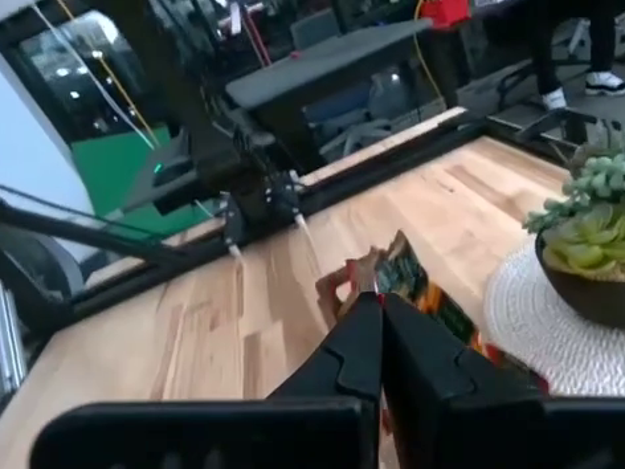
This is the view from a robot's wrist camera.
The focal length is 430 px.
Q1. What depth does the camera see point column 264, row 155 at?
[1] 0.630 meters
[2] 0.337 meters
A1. [1]

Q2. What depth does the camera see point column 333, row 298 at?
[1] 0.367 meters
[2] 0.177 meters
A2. [1]

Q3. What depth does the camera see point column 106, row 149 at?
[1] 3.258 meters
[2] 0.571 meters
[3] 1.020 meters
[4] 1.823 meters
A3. [1]

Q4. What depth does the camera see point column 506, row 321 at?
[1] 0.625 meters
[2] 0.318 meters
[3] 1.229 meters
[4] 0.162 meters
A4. [2]

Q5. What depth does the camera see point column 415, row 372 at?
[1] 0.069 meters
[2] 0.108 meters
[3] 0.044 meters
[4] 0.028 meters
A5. [1]

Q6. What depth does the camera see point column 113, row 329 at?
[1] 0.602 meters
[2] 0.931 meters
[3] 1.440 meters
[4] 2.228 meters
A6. [1]

